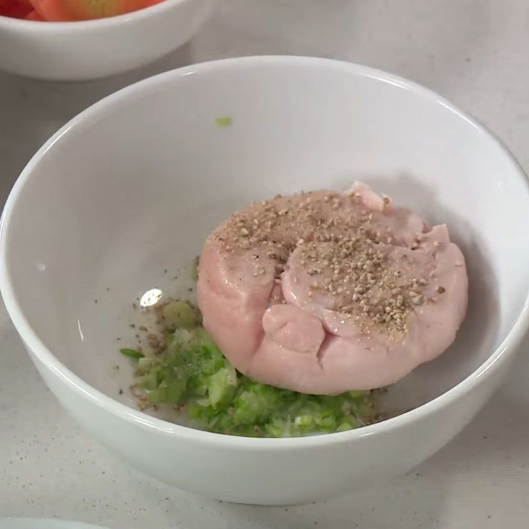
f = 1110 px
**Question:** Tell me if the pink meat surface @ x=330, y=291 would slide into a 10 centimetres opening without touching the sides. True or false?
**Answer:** true

